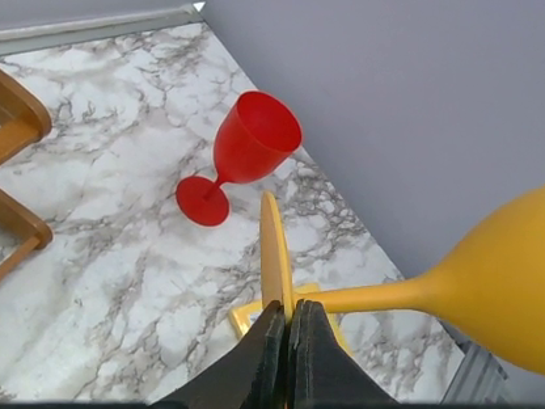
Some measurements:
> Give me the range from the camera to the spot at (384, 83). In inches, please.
30.9 in
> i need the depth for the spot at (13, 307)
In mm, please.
488 mm
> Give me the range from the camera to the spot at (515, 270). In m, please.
0.151 m
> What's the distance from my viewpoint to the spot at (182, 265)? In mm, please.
612 mm
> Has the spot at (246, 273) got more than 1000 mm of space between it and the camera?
No
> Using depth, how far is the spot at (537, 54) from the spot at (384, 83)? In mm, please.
219 mm
